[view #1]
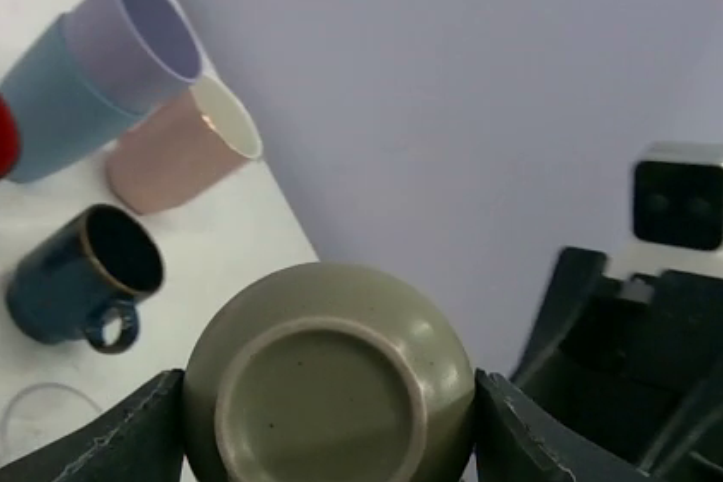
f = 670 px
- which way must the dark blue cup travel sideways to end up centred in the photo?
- Right.
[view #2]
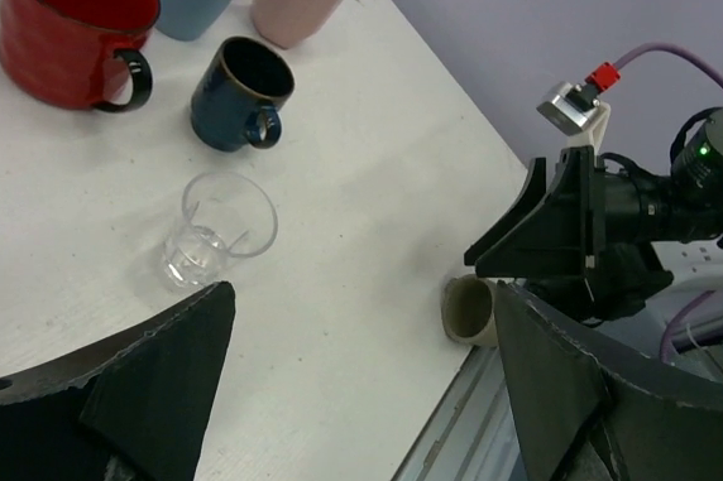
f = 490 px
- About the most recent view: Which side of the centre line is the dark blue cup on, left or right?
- Left.
